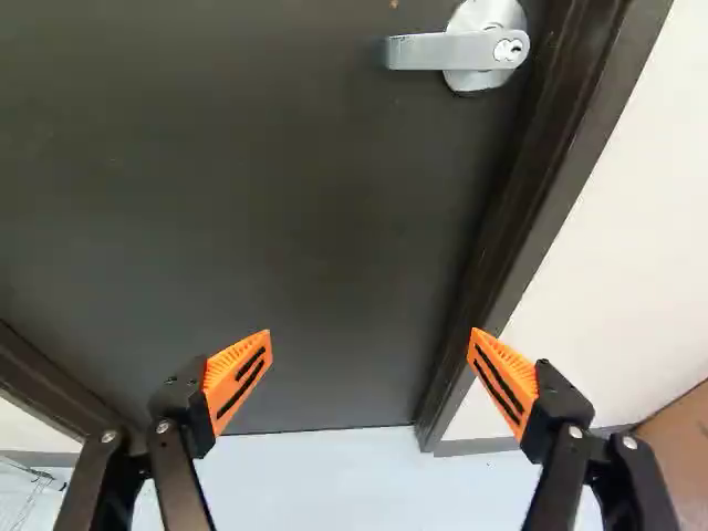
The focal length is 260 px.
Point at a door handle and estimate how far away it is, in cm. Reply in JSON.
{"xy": [426, 50], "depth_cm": 22.3}
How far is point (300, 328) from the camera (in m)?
0.542
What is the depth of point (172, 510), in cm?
7.7
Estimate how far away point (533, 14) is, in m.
0.255
